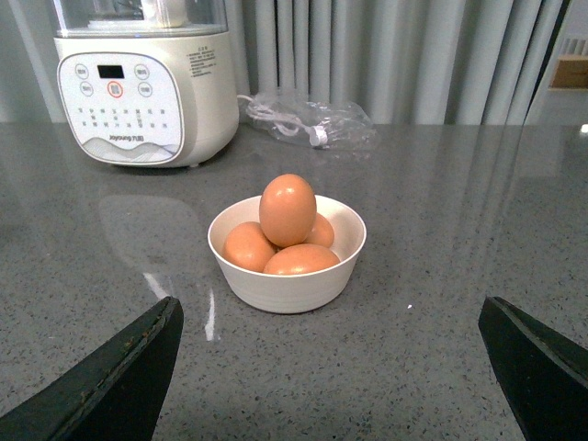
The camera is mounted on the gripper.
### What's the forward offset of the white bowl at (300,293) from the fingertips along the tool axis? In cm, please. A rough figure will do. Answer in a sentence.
Along the tool axis, the white bowl at (300,293) sits beyond the tool tip by 11 centimetres.

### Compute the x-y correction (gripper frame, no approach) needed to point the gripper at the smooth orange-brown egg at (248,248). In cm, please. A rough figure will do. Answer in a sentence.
To line the gripper up with the smooth orange-brown egg at (248,248) in its own frame, it should move 4 centimetres left and 8 centimetres down.

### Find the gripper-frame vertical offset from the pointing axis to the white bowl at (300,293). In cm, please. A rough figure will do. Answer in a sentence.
For the arm to point straight at the white bowl at (300,293), its up/down shift in the tool frame is 9 centimetres down.

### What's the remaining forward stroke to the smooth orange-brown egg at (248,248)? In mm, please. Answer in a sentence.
Only counting the approach direction, the smooth orange-brown egg at (248,248) is forward of the fingertip plane by 151 millimetres.

